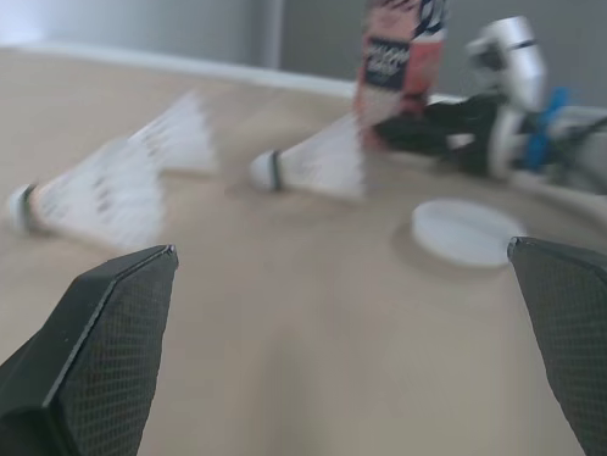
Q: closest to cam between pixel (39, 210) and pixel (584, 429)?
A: Pixel (584, 429).
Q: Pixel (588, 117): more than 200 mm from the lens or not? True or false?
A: True.
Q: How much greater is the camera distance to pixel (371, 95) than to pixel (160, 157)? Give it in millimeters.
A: About 98 mm.
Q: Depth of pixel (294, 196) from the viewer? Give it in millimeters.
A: About 344 mm.
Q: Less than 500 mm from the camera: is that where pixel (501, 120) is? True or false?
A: True.
